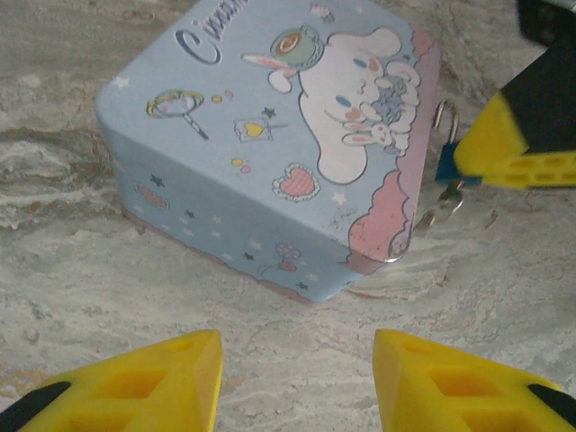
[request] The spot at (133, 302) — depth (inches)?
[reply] 6.5 inches from the camera.
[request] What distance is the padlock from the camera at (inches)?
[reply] It's roughly 8.0 inches from the lens.
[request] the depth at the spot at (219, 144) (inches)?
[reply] Around 5.2 inches.
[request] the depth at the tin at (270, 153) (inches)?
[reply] The tin at (270, 153) sits about 5.4 inches away.
